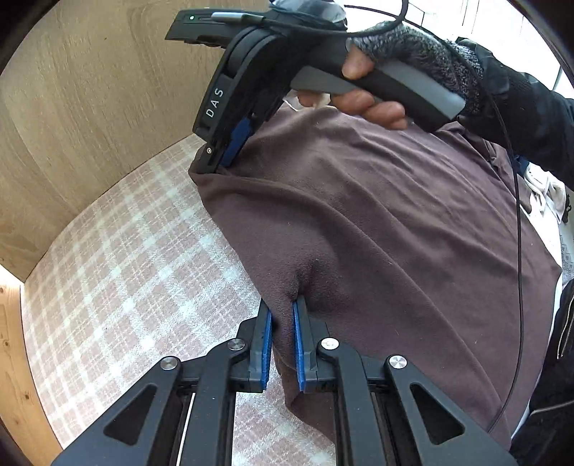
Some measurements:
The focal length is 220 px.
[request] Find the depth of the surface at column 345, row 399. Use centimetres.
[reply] 5.2 centimetres
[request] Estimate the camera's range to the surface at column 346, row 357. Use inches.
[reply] 2.8 inches
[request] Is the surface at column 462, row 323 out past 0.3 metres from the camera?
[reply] no
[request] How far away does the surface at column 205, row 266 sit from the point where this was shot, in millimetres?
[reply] 198 millimetres
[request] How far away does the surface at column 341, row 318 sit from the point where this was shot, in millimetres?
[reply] 160 millimetres
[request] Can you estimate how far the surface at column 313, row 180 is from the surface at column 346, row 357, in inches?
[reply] 6.9 inches
